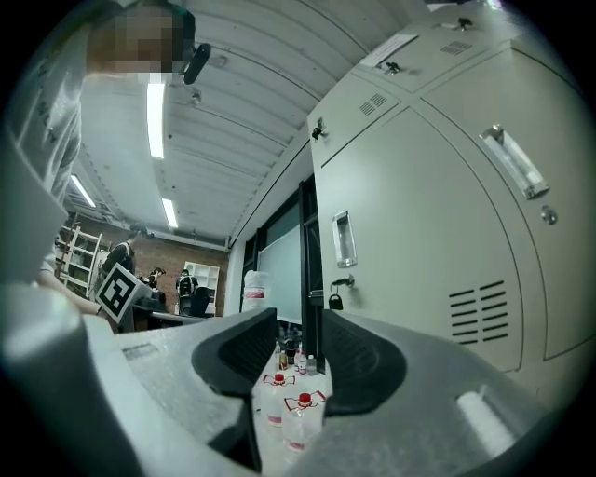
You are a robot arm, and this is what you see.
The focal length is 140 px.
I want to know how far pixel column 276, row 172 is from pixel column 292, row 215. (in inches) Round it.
28

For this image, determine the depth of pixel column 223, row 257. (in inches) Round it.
167

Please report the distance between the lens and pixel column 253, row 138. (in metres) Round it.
1.58

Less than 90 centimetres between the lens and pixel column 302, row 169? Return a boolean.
False

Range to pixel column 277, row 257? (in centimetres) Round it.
226

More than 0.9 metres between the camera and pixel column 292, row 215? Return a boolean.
True

